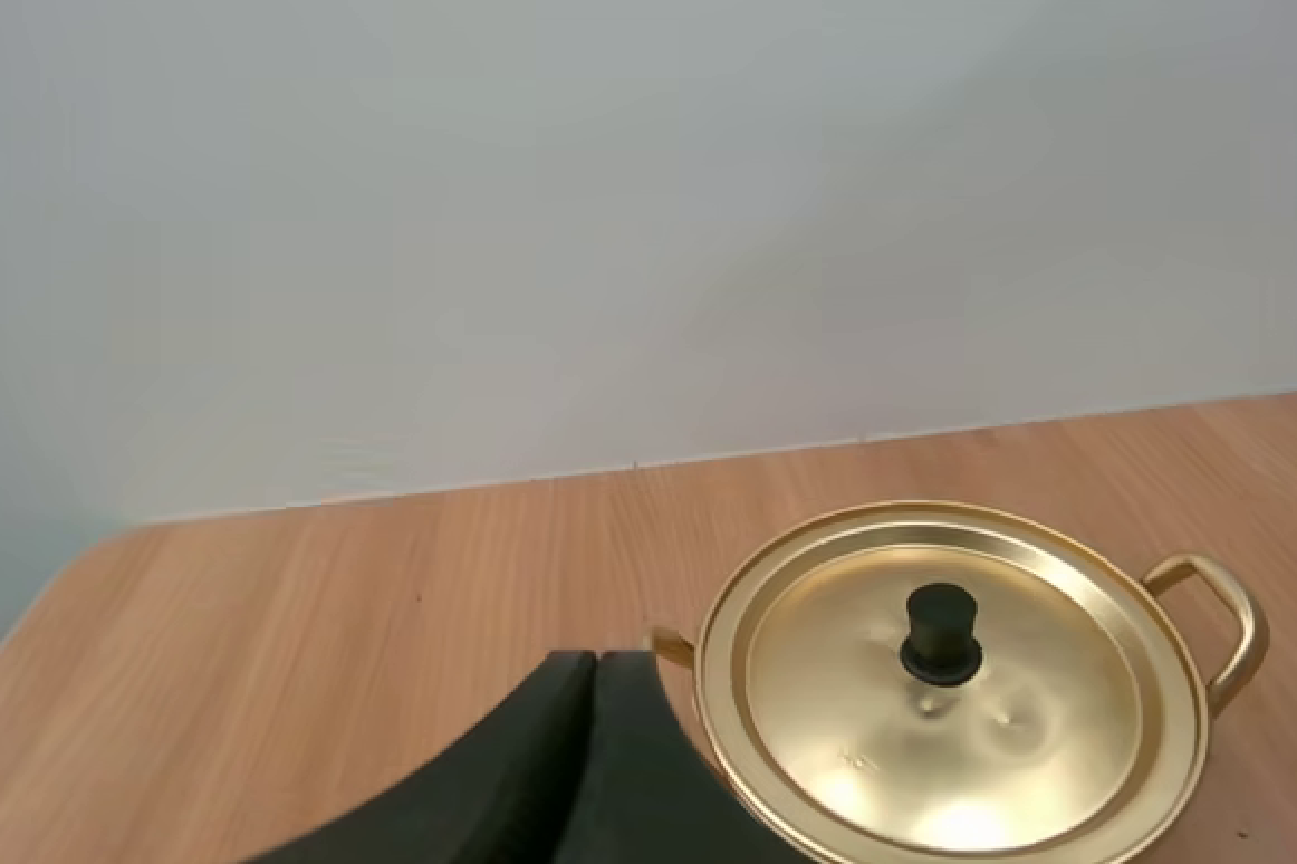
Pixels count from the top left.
Give me the width of the lid knob, please. Report lengths in millimeters.
Answer: 20 mm
How long is the lid knob physically?
Options: 33 mm | 18 mm | 63 mm
Answer: 33 mm
How far are the lid knob @ (x=938, y=650) and the looped side handle @ (x=1182, y=565) from each other?
Options: 101 mm | 142 mm
Answer: 101 mm
